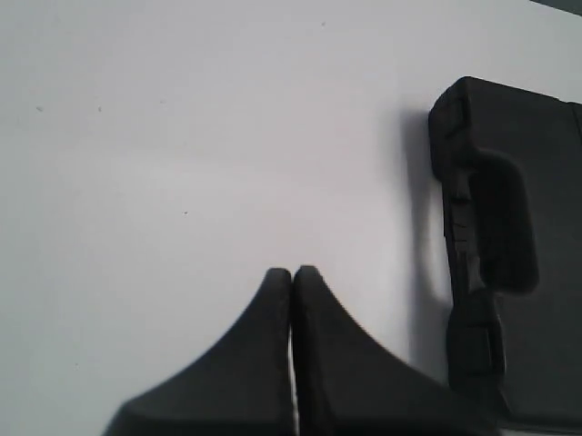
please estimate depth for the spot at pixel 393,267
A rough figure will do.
14 in or so.

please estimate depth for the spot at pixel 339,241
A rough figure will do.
14 in or so.

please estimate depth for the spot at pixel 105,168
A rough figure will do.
14 in or so.

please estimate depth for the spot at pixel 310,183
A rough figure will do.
15 in or so.

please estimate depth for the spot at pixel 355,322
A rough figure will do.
3 in or so.

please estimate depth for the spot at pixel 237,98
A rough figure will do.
16 in or so.

